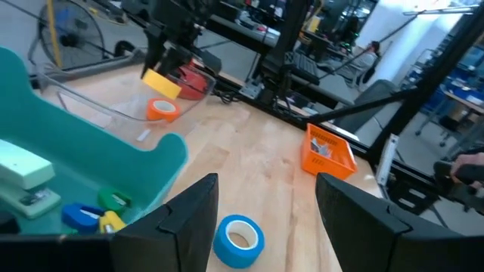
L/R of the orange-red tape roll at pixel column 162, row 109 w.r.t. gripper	left
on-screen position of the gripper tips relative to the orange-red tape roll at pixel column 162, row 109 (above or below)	below
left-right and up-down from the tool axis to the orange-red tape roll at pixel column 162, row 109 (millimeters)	left by 172; down by 55
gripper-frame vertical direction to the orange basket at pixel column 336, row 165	down
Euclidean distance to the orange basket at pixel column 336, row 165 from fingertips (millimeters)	438
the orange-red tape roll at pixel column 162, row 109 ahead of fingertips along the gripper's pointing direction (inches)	15
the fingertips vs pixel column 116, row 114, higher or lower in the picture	lower
